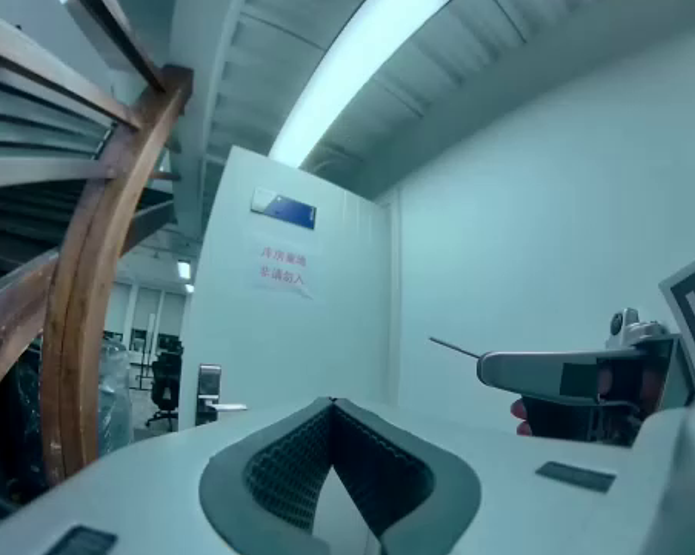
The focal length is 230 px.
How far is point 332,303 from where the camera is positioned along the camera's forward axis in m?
0.947

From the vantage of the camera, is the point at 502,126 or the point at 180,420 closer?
the point at 180,420

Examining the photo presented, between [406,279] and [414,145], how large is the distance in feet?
2.526

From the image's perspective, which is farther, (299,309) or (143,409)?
(143,409)

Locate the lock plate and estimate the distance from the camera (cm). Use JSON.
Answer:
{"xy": [209, 389], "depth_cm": 61.7}

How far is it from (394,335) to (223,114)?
63.95 inches

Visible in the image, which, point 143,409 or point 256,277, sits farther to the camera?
point 143,409

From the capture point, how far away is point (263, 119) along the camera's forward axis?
1.237m

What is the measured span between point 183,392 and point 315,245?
0.727 meters

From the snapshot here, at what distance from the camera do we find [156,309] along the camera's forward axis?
11.205 feet

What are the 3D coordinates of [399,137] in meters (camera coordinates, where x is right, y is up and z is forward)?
(0.328, 0.868, 1.319)

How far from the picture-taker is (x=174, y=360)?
2.463 m

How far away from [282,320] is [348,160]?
1.276 metres

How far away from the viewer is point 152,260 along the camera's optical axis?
2919 millimetres

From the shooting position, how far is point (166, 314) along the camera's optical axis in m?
3.428

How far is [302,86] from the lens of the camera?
3.429 ft

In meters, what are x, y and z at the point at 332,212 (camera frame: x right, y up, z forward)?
(-0.064, 0.295, 1.034)

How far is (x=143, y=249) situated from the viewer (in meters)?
2.782
